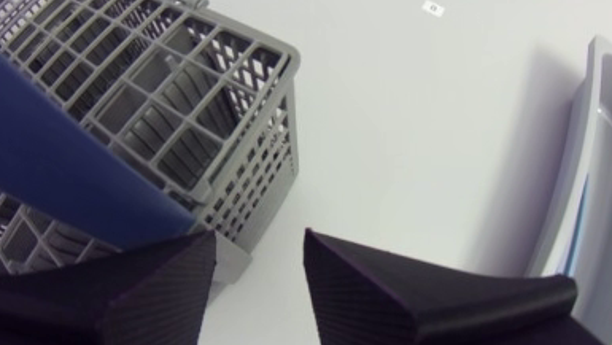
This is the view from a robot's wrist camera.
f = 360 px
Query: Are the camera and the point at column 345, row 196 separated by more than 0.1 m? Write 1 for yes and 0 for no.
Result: 1
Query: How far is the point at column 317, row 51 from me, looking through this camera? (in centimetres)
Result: 26.3 cm
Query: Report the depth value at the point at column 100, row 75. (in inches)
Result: 4.7 in
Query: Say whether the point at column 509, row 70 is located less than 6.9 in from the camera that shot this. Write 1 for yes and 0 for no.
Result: 0
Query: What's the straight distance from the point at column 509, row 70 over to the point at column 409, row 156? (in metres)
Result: 0.125 m
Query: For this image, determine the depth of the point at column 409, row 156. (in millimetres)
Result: 233 mm
